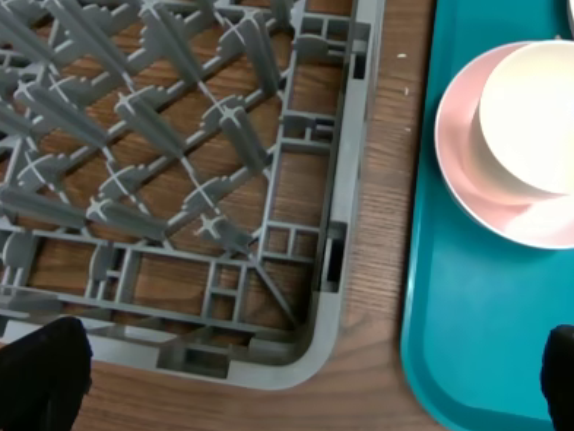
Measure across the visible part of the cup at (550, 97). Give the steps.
Actual span ≈ 7.4 cm
Opposite edges: (539, 43), (570, 195)
Span in pixels = √((570 − 539)² + (195 − 43)²) = 155 px
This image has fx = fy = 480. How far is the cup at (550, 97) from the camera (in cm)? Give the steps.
Depth = focal length × actual span / span in pixels = 480 × 7.4 / 155 = 22.9 cm
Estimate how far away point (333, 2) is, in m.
0.337
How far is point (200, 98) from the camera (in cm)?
32.4
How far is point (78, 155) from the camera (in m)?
0.305
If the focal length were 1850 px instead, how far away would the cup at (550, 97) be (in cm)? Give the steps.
Depth = focal length × actual span / span in pixels = 1850 × 7.4 / 155 = 88.3 cm
